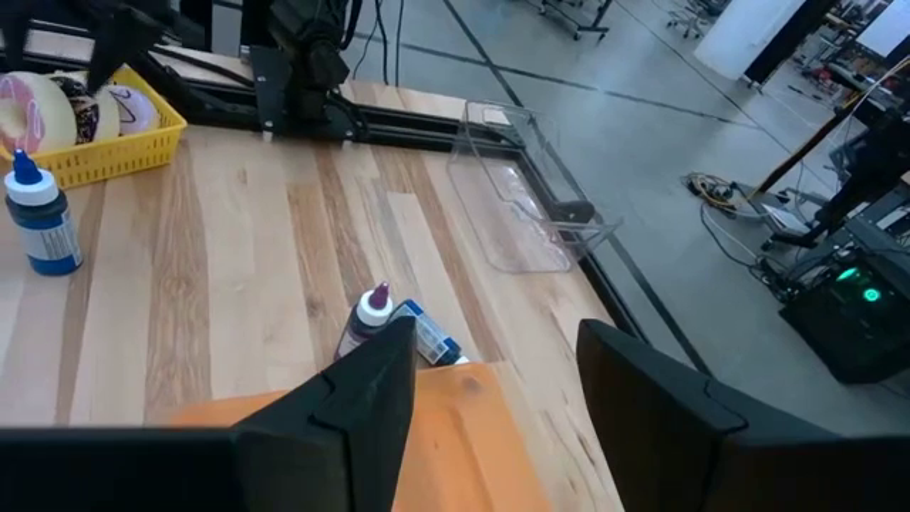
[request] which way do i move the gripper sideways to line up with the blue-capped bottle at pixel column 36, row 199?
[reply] left
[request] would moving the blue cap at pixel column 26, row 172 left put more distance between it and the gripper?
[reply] Yes
